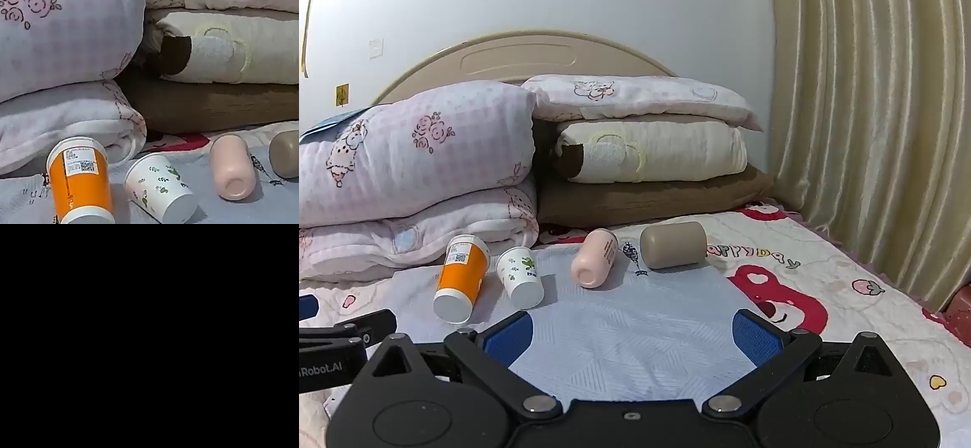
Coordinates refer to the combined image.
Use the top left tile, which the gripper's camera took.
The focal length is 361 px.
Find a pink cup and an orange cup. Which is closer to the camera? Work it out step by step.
Pink cup: pixel (230, 167), depth ≈ 48.4 cm
Orange cup: pixel (82, 192), depth ≈ 39.4 cm
Depths: 39.4 < 48.4
Closer: orange cup
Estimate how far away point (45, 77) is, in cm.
51.0
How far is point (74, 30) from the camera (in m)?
0.482
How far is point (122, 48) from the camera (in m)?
0.545
